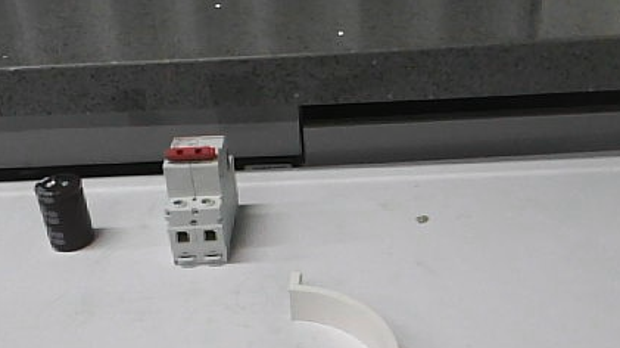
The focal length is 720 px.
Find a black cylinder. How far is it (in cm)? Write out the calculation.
Location: (61, 201)
Edges: (55, 174), (74, 250)
Size in the image = sqrt((74 - 55)**2 + (250 - 174)**2) = 78 px
Actual size ~ 5.3 cm
Distance = focal length * actual size / size in the image = 720 * 5.3 / 78 = 48.9 cm
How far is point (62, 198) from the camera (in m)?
0.470
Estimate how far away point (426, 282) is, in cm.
43.7
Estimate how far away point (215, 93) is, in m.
0.543
